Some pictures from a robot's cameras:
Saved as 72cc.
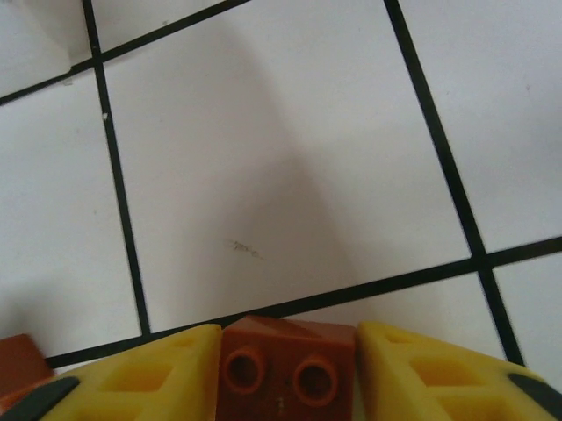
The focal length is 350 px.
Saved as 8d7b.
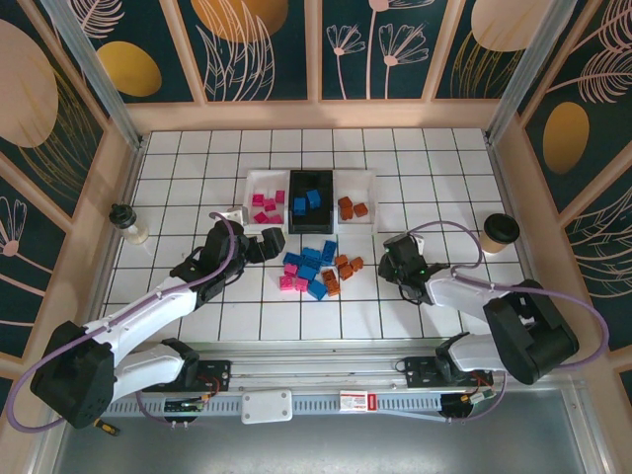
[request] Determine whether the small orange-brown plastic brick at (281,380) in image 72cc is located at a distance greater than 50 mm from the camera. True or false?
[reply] True.
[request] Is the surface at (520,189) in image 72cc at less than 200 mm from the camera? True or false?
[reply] True.
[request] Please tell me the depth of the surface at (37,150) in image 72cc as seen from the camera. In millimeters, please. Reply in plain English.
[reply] Estimated at 126 mm.
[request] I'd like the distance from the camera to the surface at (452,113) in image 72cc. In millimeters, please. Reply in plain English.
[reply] Roughly 95 mm.
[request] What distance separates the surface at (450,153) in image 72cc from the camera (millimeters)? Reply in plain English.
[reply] Close to 94 mm.
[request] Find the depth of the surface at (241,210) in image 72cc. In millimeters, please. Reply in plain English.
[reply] 106 mm from the camera.
